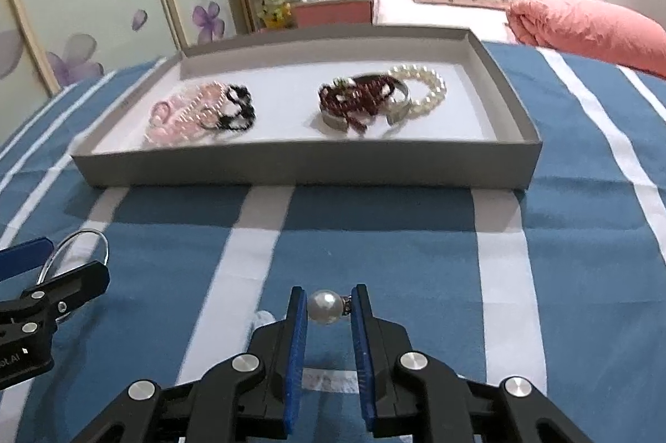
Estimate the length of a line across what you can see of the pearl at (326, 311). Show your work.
Actual size ≈ 1.3 cm
Edges: (326, 289), (326, 324)
Size in the image = 324 - 289 = 35 px
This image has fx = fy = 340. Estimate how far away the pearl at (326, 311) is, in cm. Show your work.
Distance = focal length × actual size / size in the image = 340 × 1.3 / 35 = 12.6 cm
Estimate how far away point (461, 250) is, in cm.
16.0
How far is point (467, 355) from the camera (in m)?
0.12
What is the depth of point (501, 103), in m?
0.22
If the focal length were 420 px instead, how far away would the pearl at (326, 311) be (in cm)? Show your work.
Distance = focal length × actual size / size in the image = 420 × 1.3 / 35 = 15.6 cm
